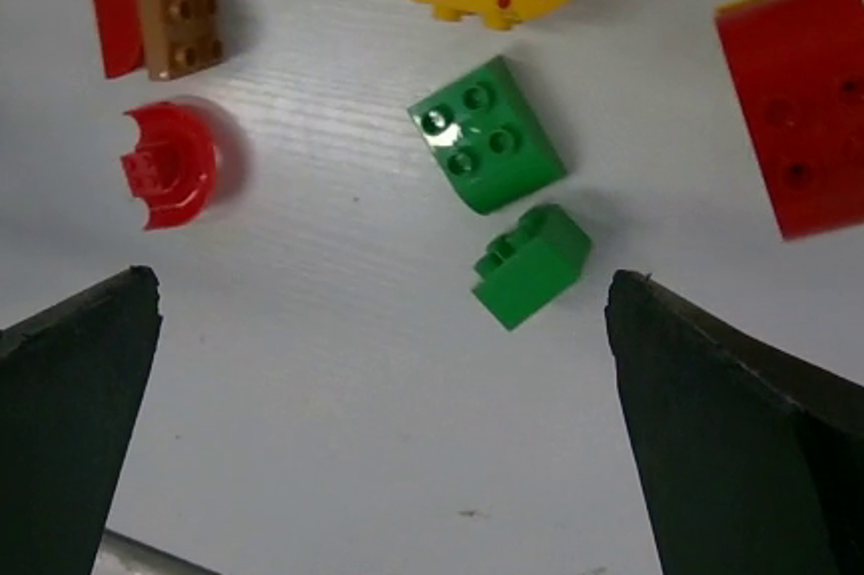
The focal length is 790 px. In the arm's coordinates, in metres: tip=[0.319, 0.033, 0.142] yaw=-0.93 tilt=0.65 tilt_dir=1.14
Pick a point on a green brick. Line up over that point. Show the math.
Green brick: pixel (487, 134)
Where the gripper would land: (515, 142)
Gap right in the picture ≈ -0.008 m
Gap up in the picture ≈ 0.002 m
Picture right, in the arm's axes = (cos(yaw), sin(yaw)) = (cos(-0.93), sin(-0.93)) = (0.598, -0.802)
Picture up, in the arm's axes = (-sin(yaw), cos(yaw)) = (0.802, 0.598)
Move = gap right × picture right + gap up × picture up = -0.008 × (0.598, -0.802) + 0.002 × (0.802, 0.598) = (-0.003, 0.008) m
Goal = tip + move = (0.319, 0.033) + (-0.003, 0.008) = (0.316, 0.041) m
Distance to move = √((-0.003)² + 0.008²) = 0.009 m
Already lined up (within 0.02 m)? 0.009 < 0.02, so yes
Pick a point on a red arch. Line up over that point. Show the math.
Red arch: pixel (172, 162)
Where the gripper would land: (515, 142)
Gap right in the picture ≈ -0.138 m
Gap up in the picture ≈ -0.022 m
Picture right, in the arm's axes = (cos(yaw), sin(yaw)) = (cos(-0.93), sin(-0.93)) = (0.598, -0.802)
Picture up, in the arm's axes = (-sin(yaw), cos(yaw)) = (0.802, 0.598)
Move = gap right × picture right + gap up × picture up = -0.138 × (0.598, -0.802) + (-0.022) × (0.802, 0.598) = (-0.100, 0.098) m
Goal = tip + move = (0.319, 0.033) + (-0.100, 0.098) = (0.219, 0.131) m
Distance to move = √((-0.100)² + 0.098²) = 0.140 m
Already lined up (within 0.02 m)? 0.140 ≥ 0.02, so no
